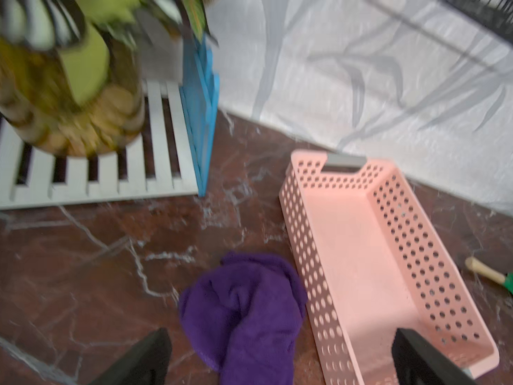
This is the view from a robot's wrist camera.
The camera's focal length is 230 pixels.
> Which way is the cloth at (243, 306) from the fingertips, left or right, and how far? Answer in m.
0.042 m to the left
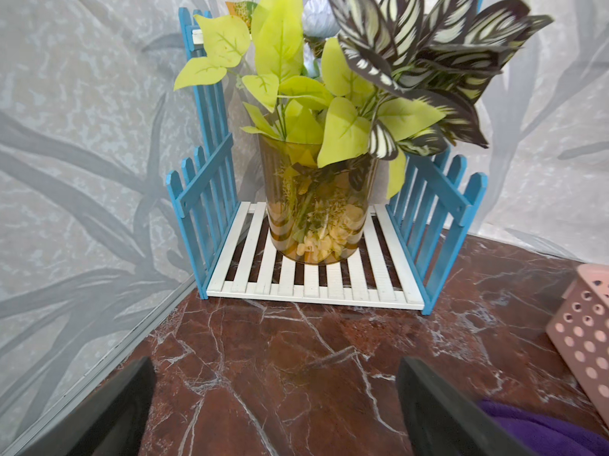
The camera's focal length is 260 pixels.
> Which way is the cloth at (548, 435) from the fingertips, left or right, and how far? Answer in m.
0.206 m to the right
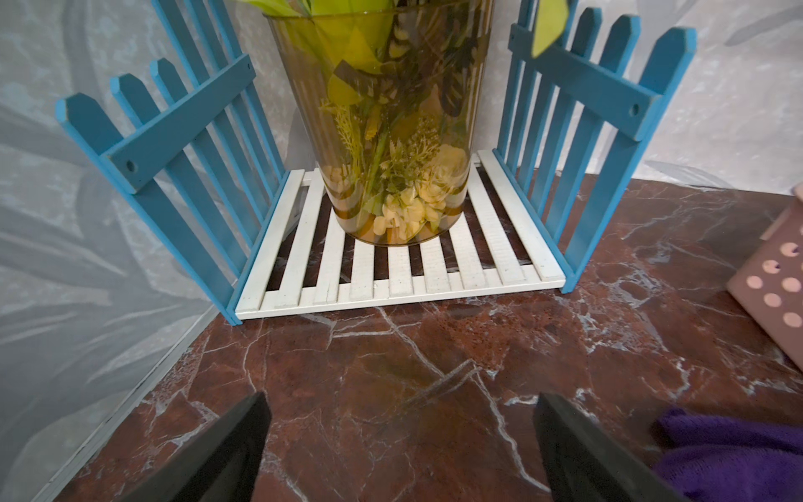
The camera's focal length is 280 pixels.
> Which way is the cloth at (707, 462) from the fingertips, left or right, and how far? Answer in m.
0.145 m to the right
